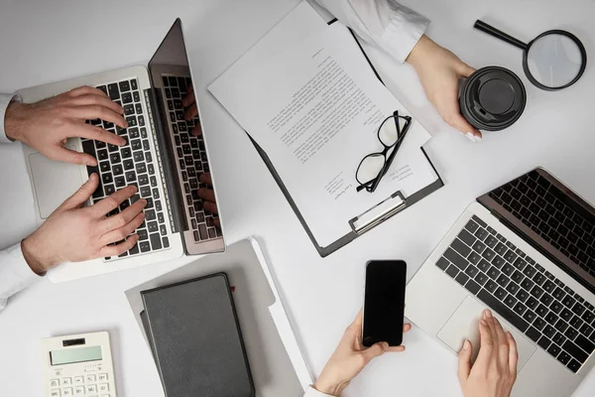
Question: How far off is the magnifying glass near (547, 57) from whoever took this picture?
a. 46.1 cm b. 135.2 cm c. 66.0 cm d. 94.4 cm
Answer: b

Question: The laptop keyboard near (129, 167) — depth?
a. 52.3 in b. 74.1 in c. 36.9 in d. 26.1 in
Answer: a

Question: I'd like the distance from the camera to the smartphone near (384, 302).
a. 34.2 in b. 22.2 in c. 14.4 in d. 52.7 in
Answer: d

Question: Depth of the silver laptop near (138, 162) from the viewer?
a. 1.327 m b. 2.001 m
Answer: a

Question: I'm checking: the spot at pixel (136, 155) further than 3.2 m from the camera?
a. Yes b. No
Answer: b

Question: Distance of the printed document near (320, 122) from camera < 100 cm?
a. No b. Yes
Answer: a

